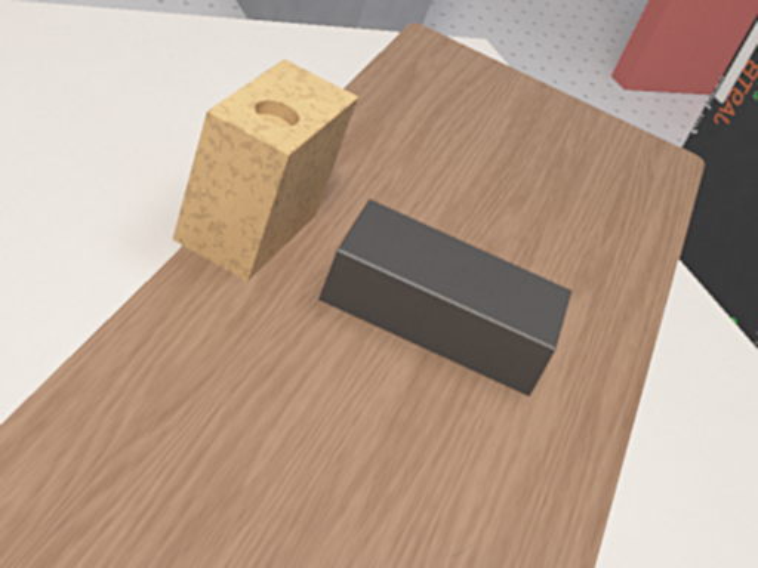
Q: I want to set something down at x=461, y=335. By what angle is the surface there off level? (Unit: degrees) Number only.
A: 90
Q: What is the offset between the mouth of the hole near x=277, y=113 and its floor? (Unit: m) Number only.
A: 0.007
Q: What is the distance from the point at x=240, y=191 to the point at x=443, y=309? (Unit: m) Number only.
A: 0.102
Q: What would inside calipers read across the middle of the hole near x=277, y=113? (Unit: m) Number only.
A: 0.020
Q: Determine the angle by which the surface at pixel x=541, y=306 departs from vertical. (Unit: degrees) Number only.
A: 90
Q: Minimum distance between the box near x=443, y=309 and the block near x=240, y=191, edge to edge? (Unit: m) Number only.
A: 0.024
